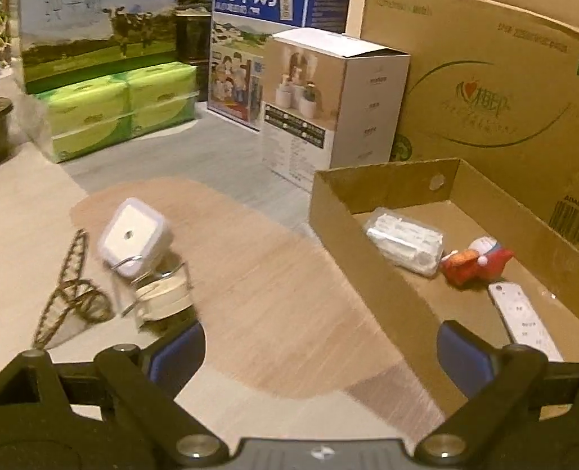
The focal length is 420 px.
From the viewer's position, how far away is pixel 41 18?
0.456m

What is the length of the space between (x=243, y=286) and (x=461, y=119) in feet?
1.092

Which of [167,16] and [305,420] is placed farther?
[167,16]

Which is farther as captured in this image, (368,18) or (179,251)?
(368,18)

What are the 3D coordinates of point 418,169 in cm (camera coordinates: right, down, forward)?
(15.5, -7.9, 48.4)

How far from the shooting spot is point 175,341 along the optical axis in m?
0.118

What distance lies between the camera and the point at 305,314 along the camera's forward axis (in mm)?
358

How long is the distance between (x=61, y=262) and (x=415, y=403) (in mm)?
349

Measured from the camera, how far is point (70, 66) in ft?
1.737

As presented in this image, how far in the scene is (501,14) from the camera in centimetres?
38.6

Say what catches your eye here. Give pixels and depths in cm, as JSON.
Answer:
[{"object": "white charger plug", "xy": [131, 236], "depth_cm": 36.5}, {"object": "shallow cardboard tray", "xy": [357, 234], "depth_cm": 36.0}, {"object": "white product box", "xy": [333, 104], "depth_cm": 44.1}, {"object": "white remote", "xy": [525, 320], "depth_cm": 33.9}]

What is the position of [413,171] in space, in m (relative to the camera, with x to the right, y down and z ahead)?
(0.148, -0.076, 0.482)

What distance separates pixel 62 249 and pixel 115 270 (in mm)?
73

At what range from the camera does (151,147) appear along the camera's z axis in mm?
591

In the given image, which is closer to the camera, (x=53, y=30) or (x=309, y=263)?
(x=309, y=263)

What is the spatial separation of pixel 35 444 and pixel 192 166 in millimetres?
525

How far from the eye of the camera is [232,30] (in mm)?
614

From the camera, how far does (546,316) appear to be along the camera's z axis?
1.190 feet
